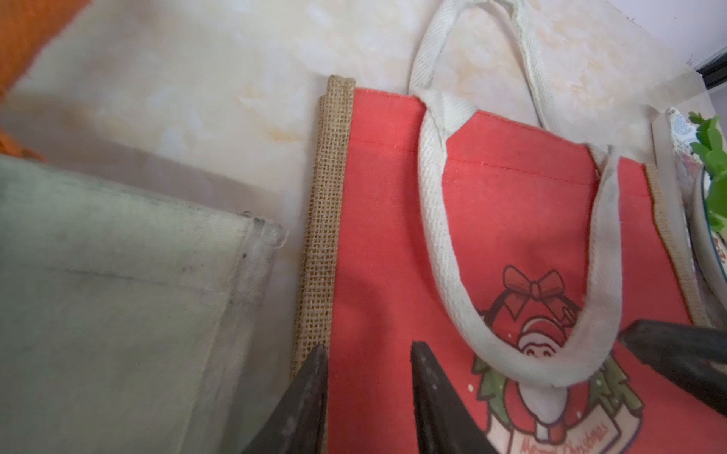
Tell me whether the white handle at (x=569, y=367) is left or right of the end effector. Right.
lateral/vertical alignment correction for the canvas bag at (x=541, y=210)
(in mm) Right: 109 millimeters / up: 20 millimeters.
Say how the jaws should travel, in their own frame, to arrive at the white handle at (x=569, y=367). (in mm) Right: 103 millimeters / down: 34 millimeters / forward: 20 millimeters.
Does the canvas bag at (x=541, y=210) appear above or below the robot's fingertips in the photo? Above.
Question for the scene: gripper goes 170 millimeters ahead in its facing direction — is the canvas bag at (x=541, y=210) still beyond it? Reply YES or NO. NO.
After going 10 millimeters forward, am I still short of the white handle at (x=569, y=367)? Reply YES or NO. YES.
